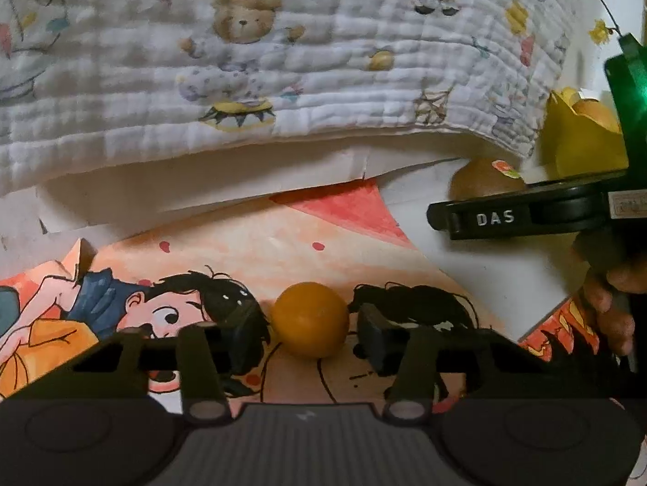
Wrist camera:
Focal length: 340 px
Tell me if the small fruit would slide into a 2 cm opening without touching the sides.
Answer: no
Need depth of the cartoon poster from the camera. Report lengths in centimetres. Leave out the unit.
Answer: 19.4
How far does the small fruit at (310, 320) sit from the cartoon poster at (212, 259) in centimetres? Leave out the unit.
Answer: 8.1
